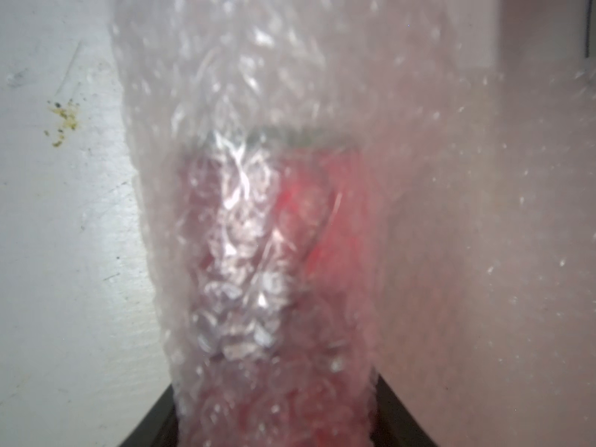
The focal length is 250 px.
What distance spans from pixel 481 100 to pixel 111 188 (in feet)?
0.523

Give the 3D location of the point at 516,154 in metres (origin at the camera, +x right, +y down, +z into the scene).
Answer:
(0.100, -0.030, 0.121)

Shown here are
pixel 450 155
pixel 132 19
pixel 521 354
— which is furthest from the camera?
pixel 521 354

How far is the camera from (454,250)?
0.121 metres

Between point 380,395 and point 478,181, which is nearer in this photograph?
point 380,395

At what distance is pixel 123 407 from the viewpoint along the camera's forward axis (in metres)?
0.104

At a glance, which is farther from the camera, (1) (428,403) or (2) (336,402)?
(1) (428,403)

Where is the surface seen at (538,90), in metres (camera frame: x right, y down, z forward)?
(0.108, -0.056, 0.120)

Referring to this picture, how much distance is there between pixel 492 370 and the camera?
13.4 cm

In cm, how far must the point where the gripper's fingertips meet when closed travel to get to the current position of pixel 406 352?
6.5

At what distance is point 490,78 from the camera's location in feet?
0.376

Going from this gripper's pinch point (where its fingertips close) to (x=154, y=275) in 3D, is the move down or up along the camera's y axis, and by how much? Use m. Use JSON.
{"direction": "up", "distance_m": 0.030}

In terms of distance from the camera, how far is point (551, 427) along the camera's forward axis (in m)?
0.145

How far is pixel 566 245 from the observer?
0.432ft

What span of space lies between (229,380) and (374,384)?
0.043 meters

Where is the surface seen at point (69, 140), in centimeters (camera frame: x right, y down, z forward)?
(-8.7, -3.0, 9.0)

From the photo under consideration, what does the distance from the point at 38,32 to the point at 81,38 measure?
0.014 meters

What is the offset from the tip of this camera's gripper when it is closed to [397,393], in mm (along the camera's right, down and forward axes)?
(54, 27, 31)

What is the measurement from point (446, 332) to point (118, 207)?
0.515 feet

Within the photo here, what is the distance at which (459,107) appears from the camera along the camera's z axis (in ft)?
0.371

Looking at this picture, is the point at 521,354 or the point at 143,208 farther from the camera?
the point at 521,354

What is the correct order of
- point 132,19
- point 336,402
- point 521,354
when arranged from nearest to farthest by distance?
point 336,402 < point 132,19 < point 521,354

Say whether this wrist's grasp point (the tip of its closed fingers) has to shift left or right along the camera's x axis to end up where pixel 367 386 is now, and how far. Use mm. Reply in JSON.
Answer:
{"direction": "right", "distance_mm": 26}

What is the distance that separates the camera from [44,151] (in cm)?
8.9

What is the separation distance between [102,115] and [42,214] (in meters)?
0.043

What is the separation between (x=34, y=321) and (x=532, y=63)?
0.235 metres

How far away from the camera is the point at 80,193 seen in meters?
0.092
